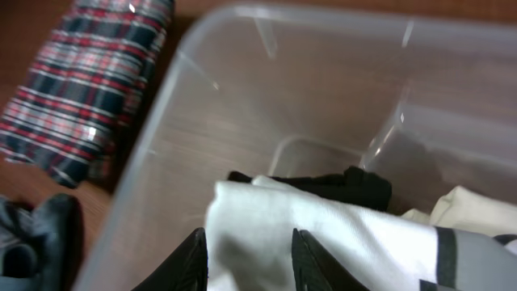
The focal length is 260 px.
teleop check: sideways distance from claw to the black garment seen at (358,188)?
5.4 centimeters right
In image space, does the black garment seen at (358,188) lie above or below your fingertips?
Above
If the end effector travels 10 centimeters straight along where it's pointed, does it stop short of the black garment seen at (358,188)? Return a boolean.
False
